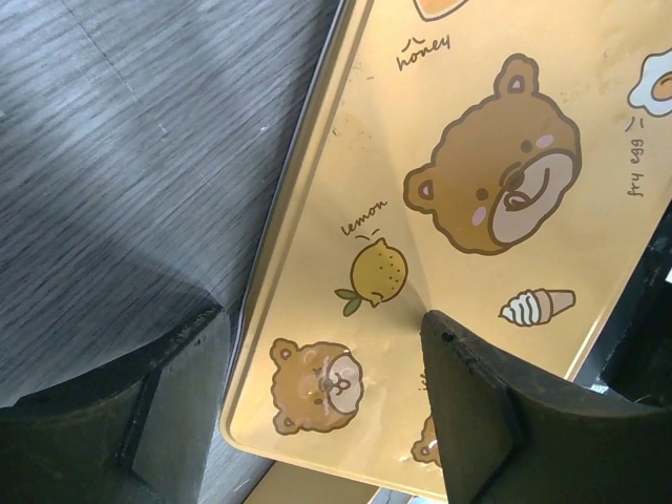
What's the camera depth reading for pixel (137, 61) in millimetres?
92 mm

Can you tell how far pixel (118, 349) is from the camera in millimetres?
123 mm

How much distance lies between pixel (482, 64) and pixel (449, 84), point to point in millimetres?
10 mm

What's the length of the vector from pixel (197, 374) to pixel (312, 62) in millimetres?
91 mm

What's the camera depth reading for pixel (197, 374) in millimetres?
113 mm

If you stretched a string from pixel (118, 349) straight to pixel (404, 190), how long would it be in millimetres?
92 mm

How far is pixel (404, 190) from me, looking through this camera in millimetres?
134 mm

